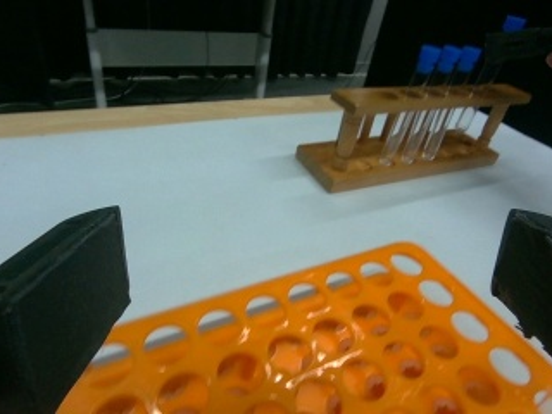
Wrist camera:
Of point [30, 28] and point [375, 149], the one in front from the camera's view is point [375, 149].
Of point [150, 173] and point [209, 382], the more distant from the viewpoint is point [150, 173].
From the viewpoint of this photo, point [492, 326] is 0.182 metres away.
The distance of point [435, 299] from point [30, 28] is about 1.599 metres.
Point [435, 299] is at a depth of 0.245 metres.
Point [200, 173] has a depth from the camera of 0.343 metres.
